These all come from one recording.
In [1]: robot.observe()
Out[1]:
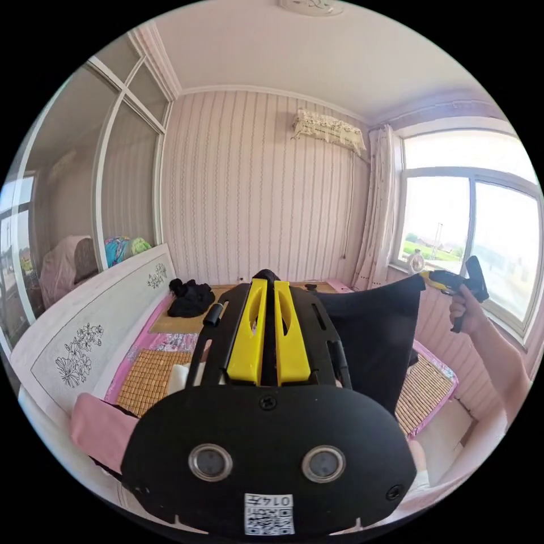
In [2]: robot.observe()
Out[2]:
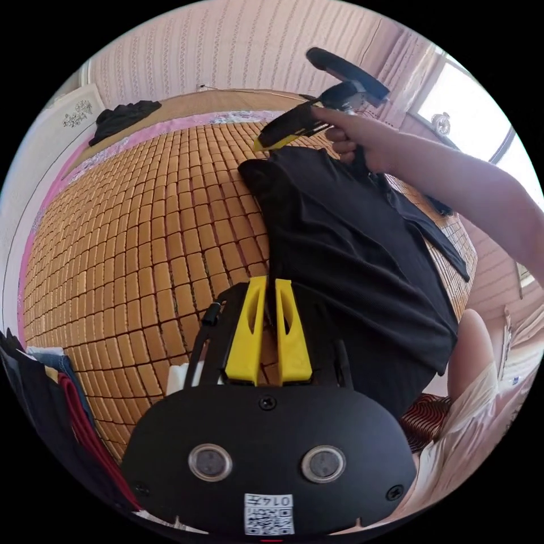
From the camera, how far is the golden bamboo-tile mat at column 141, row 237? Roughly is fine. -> 0.2 m
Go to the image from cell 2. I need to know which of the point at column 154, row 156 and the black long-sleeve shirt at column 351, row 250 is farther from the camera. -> the point at column 154, row 156
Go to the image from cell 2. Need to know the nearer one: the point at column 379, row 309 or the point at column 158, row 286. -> the point at column 158, row 286
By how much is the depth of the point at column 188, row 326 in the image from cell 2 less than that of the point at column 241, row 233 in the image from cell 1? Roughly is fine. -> 1.7 m
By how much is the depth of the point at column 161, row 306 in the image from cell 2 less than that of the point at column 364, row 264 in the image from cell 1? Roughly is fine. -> 2.1 m
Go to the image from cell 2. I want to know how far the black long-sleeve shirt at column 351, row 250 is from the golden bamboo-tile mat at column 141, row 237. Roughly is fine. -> 0.3 m
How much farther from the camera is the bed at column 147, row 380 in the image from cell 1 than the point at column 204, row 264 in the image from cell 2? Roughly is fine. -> 0.5 m
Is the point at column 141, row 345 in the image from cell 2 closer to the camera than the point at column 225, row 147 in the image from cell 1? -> yep
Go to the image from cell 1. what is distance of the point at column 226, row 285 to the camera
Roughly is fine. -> 2.0 m
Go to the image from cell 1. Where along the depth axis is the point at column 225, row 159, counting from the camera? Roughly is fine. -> 1.5 m
